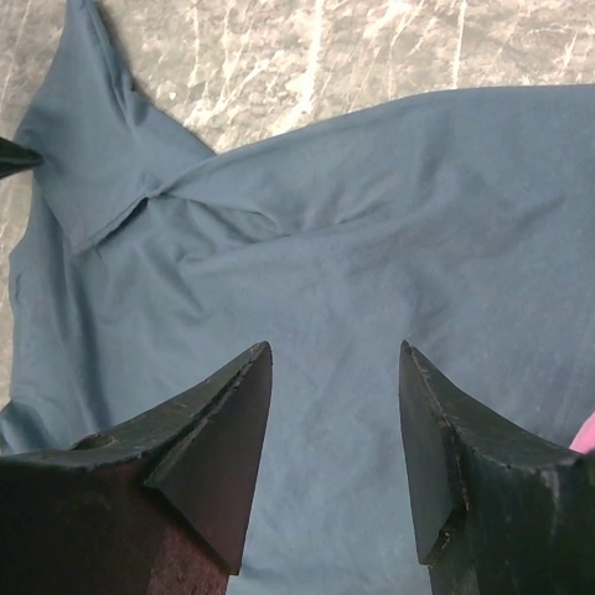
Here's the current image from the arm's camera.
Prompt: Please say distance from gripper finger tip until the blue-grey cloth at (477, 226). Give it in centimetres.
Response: 18.3cm

